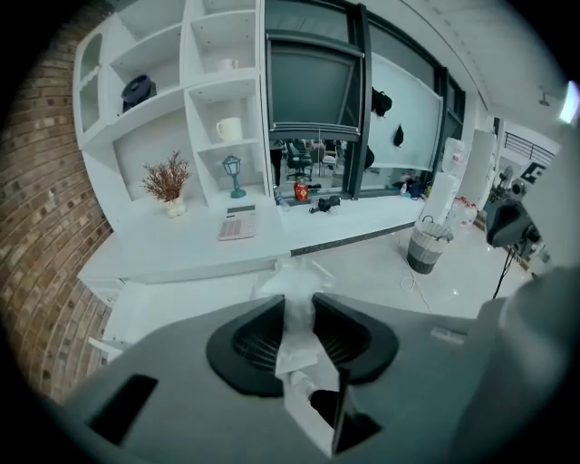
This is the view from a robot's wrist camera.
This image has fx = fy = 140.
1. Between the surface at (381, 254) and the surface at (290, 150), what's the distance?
~139.4 centimetres
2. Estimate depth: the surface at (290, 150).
The surface at (290, 150) sits about 114.5 centimetres away.
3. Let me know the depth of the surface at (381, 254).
It's about 130.4 centimetres away.
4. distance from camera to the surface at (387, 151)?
Roughly 130.9 centimetres from the viewpoint.
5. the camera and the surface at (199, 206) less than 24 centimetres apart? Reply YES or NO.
NO.
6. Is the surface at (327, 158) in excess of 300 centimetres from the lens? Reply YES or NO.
NO.
